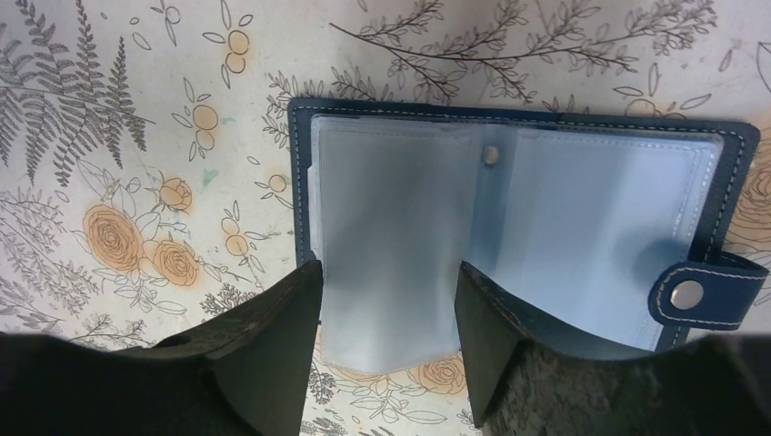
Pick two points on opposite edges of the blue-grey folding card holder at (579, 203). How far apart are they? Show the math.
Physical span: about 16.1 cm
Edge pixels: (296, 238), (732, 210)
Span in the image = sqrt((732 - 296)^2 + (238 - 210)^2) = 437 px
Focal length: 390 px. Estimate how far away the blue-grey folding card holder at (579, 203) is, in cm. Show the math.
Depth = focal length * physical span / span in the image = 390 * 16.1 / 437 = 14.4 cm
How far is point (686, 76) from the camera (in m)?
0.121
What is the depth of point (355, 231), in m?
0.150
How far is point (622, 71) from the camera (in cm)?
12.6
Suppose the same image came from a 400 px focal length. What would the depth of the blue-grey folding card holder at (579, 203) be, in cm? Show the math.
Depth = focal length * physical span / span in the image = 400 * 16.1 / 437 = 14.7 cm
